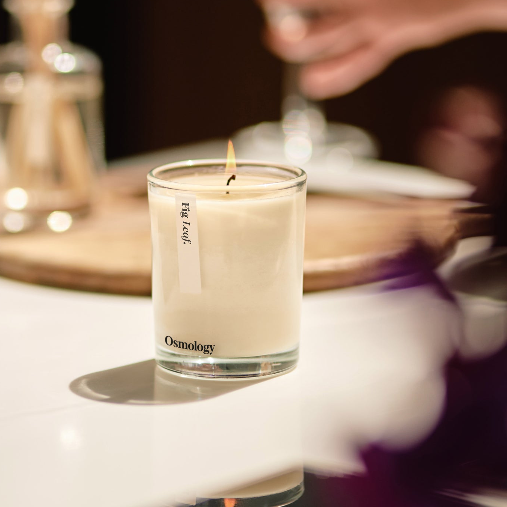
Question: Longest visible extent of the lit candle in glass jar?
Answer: Approx. 103 mm

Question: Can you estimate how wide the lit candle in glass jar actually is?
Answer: Approx. 67 mm

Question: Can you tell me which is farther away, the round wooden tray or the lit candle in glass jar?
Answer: The round wooden tray

